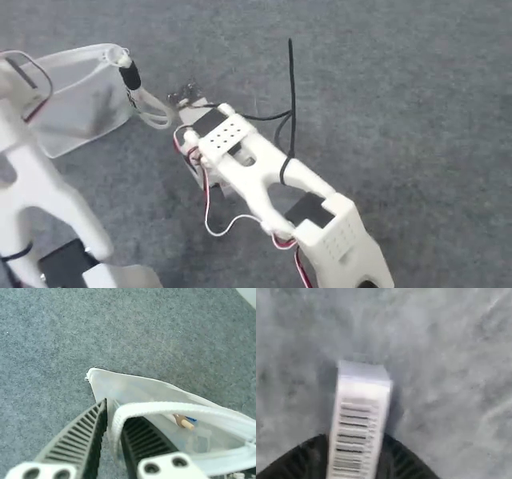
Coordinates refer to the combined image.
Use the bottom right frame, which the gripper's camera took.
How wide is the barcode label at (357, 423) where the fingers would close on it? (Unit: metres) 0.01 m
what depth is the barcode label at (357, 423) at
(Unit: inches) 4 in
